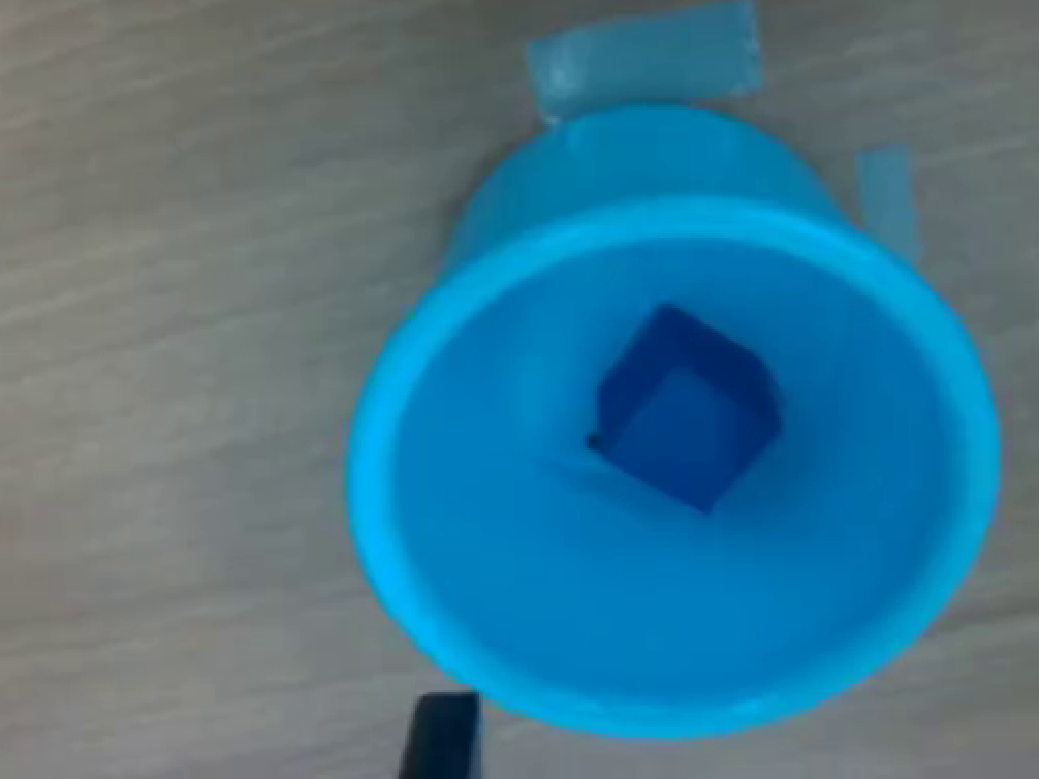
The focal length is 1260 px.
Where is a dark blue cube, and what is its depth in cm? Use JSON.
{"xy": [688, 401], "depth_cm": 23.7}
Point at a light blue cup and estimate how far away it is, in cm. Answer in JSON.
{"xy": [610, 608], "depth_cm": 23.3}
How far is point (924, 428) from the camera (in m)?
0.205
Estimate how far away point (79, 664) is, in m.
0.304
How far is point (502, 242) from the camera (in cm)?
17.9
